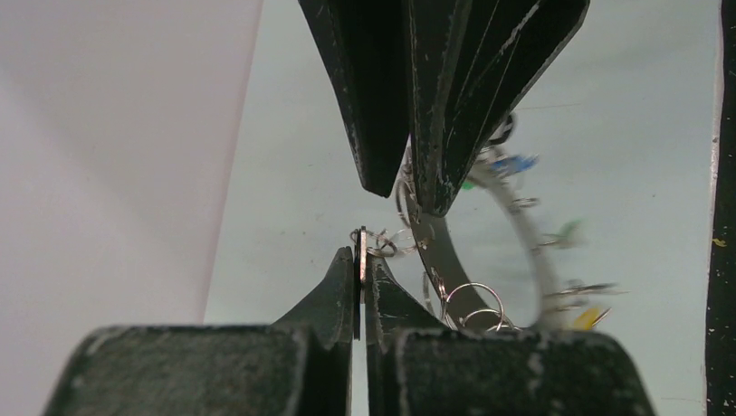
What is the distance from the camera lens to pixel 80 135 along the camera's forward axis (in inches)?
22.91

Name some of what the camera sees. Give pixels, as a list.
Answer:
- keyring [437,248]

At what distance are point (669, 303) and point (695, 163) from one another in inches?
4.33

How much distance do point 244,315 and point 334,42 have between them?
0.608 metres

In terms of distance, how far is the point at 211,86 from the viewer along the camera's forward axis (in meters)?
0.729

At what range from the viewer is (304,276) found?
0.565m

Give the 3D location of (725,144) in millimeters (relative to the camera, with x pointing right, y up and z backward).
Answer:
(268, 48, -290)

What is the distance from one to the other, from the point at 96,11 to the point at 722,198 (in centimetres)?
80.3

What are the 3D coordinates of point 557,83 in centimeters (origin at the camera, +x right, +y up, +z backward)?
(18.4, 12.1, -37.7)

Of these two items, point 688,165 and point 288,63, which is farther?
point 288,63

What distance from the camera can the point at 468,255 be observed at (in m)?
0.405

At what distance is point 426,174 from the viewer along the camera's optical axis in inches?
4.60

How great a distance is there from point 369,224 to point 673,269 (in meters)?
0.310

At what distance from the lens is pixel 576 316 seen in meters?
0.332

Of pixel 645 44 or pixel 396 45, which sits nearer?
pixel 396 45

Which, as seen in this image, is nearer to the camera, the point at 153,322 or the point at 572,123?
the point at 572,123

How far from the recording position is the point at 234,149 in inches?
29.81

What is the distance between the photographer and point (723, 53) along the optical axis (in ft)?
0.985
